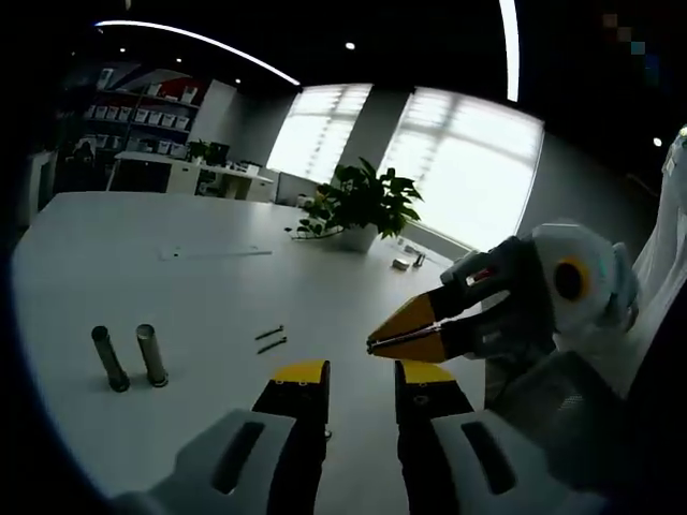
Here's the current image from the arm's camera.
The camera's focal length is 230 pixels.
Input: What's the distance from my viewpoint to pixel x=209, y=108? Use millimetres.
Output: 3325 millimetres
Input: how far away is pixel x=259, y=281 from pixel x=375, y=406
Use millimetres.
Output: 301 millimetres
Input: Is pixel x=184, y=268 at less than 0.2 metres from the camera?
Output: no
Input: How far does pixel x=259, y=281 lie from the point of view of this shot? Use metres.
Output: 0.402 metres
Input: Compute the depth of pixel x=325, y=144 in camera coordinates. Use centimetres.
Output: 310.3 centimetres
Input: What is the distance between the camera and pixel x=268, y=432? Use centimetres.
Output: 4.7 centimetres
